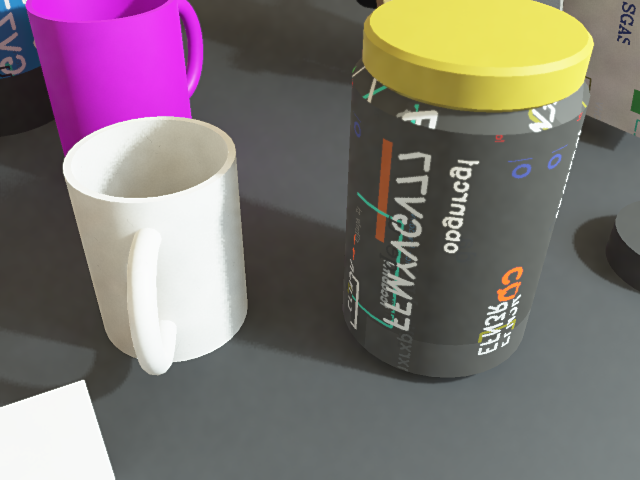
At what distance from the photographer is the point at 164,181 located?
1.011ft

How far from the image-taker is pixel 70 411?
202 millimetres

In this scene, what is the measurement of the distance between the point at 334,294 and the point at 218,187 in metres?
0.10

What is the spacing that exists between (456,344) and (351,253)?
56 millimetres

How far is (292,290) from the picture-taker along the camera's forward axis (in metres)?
0.33

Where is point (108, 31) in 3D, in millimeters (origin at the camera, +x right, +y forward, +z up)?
(-107, 334, 105)

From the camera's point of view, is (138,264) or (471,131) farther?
(138,264)

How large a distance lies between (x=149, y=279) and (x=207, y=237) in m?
0.04

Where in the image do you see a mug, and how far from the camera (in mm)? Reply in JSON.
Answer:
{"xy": [165, 224], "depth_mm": 246}

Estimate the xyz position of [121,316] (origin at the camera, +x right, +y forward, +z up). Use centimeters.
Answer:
(-8.3, 27.8, -3.2)

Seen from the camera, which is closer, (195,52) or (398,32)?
(398,32)

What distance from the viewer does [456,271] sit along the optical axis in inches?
9.51

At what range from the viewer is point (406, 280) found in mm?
251

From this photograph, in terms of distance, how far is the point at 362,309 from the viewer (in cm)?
27.9

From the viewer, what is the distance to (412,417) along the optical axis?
268 millimetres

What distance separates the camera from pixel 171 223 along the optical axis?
247 millimetres

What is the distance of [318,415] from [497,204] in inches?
4.41
